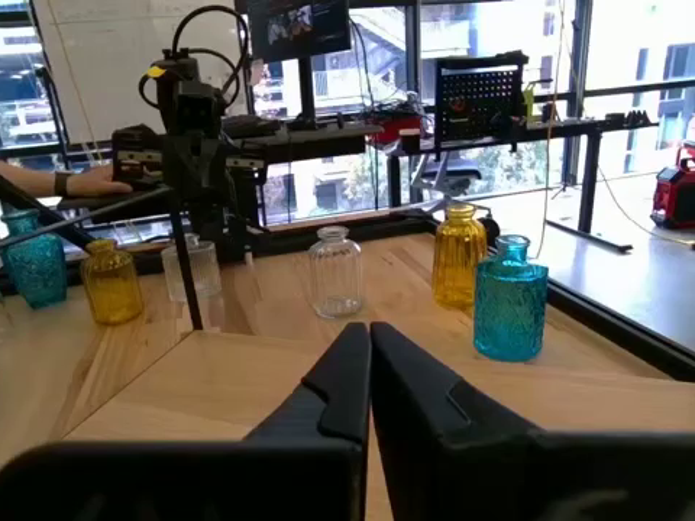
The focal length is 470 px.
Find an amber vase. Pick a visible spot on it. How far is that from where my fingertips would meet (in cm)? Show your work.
Where the fingertips would meet: at (370, 342), depth ≈ 10.9 cm
Amber vase: at (462, 233), depth ≈ 52.9 cm
Ahead = object depth - fingertip depth = 52.9 - 10.9 = 42.0 cm
Right of the fingertips ≈ 14.4 cm
Down from the fingertips ≈ -5.0 cm
Distance = √(ahead² + right² + down²) = √(42.0² + 14.4² + (-5.0)²) = 44.7 cm
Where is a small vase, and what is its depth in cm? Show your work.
Position in the image: (510, 280)
Edges: (477, 295), (545, 300)
Apparent size = √((545 - 477)² + (300 - 295)²) = 68 px
True size ≈ 5.9 cm
Depth = focal length · true size / apparent size = 470 · 5.9 / 68 = 40.8 cm
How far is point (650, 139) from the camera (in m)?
3.72
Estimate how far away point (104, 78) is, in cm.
297.3
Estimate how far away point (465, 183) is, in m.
3.52
